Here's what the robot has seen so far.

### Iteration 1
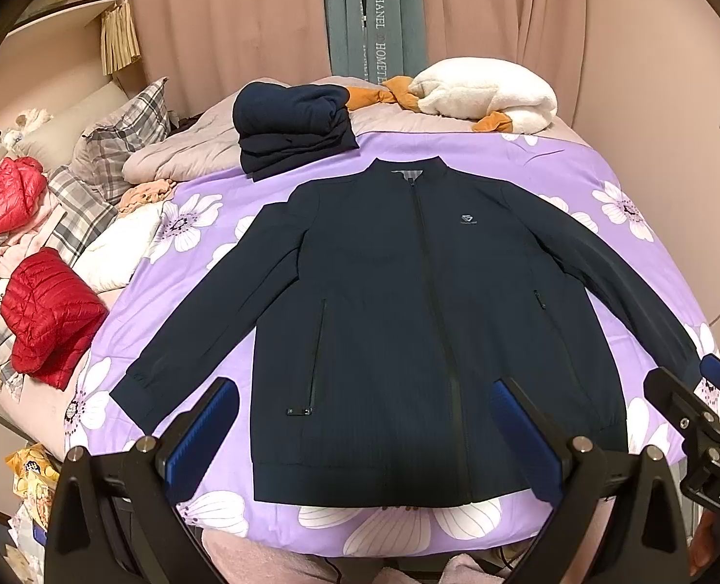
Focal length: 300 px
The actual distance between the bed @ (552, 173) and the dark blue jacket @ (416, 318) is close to 637 mm.

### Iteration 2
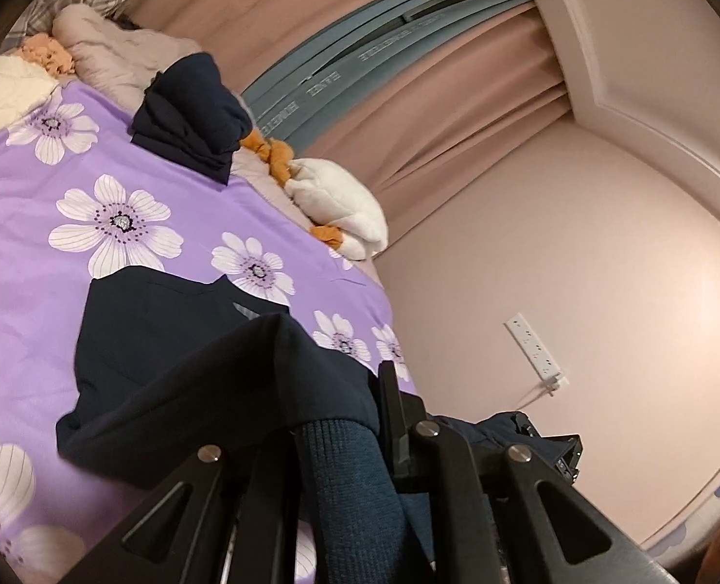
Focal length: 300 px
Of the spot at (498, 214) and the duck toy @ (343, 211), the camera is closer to the duck toy @ (343, 211).
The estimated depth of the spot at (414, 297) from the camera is 1652 mm.
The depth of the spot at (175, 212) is 490 mm.

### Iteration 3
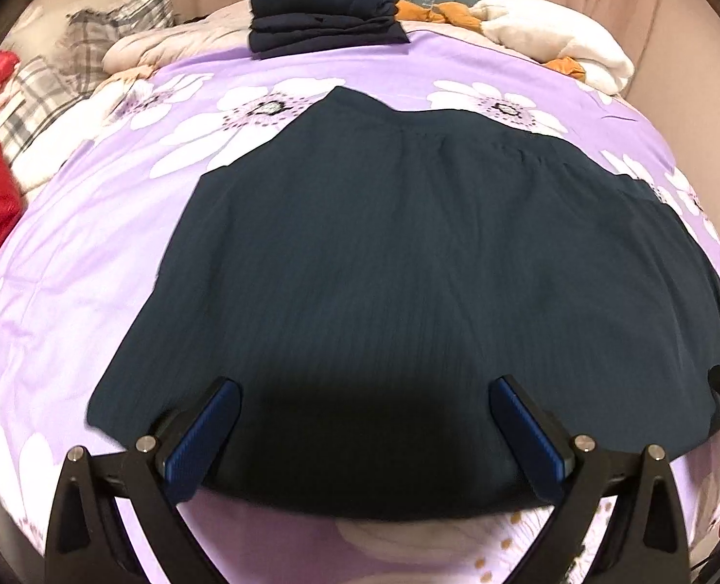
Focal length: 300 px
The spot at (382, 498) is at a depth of 88 mm.
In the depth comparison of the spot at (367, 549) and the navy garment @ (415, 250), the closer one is the spot at (367, 549).
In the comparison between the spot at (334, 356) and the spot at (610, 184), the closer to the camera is the spot at (334, 356).
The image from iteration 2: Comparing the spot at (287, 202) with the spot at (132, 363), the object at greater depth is the spot at (287, 202).

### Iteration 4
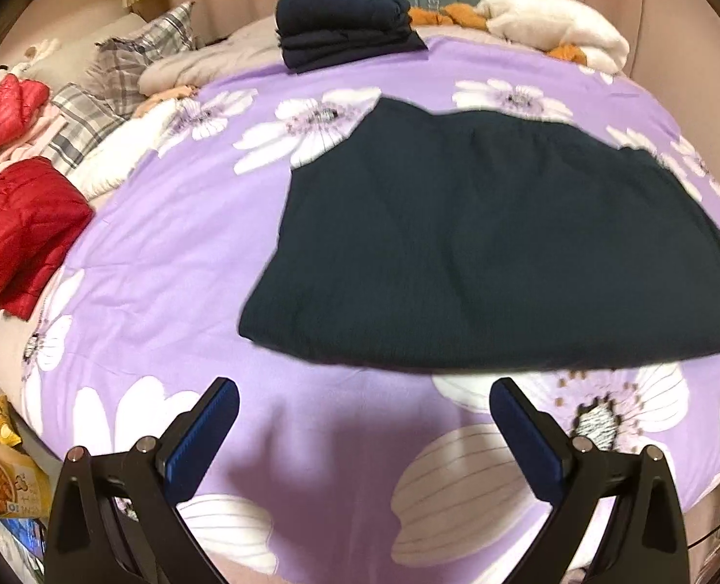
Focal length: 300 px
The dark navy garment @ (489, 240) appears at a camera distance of 188 mm.
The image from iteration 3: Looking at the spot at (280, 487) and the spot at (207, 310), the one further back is the spot at (207, 310).
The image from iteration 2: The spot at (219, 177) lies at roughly 648 mm from the camera.
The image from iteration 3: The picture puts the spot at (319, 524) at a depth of 93 mm.
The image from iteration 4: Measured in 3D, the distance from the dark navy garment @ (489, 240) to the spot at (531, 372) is 91 mm.
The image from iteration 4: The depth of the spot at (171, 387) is 169 mm.
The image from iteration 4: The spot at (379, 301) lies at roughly 161 mm from the camera.
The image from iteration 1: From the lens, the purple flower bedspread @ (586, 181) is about 622 mm away.
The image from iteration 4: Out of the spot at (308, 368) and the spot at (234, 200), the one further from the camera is the spot at (234, 200).
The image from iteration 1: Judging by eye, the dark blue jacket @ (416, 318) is 390 mm from the camera.
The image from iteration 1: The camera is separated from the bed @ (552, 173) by 650 mm.
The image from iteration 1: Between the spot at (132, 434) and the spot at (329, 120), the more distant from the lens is the spot at (329, 120).
